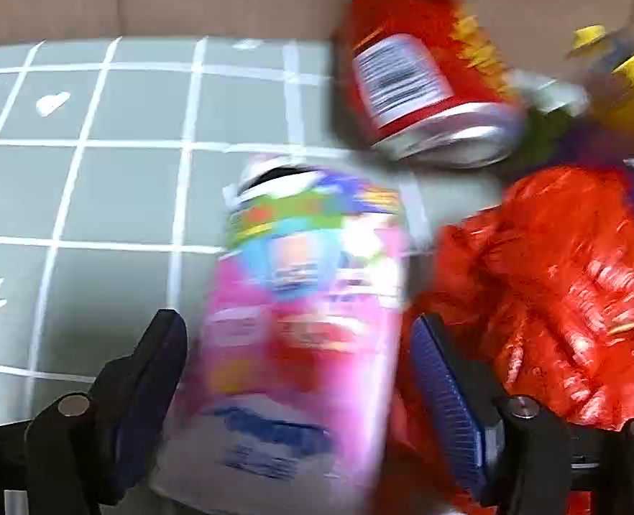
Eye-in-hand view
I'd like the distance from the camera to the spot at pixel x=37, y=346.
approx. 117 millimetres

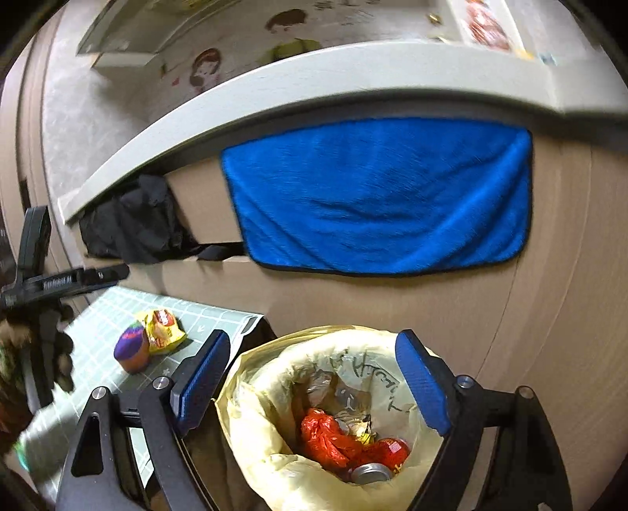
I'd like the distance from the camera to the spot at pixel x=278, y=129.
approx. 238 millimetres

